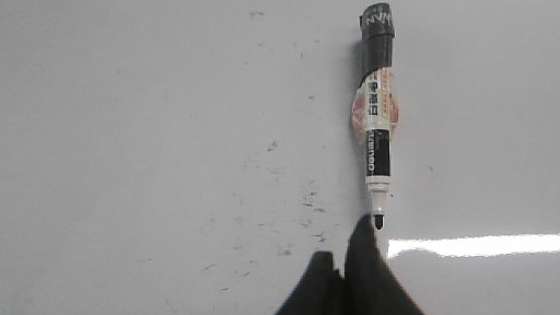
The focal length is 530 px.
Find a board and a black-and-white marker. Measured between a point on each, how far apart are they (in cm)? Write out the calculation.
Board: pixel (139, 92), depth: about 34.8 cm
Black-and-white marker: pixel (377, 115), depth: about 31.8 cm
Offset in the image plane: about 15.3 cm
Depth offset = 34.8 - 31.8 = 3.0 cm
Straight-line distance = sqrt(offset in the image plane^2 + depth offset^2) = sqrt(15.3^2 + 3.0^2) = 15.6 cm
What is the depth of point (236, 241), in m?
0.33
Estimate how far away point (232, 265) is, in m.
0.33
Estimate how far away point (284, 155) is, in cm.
33.9
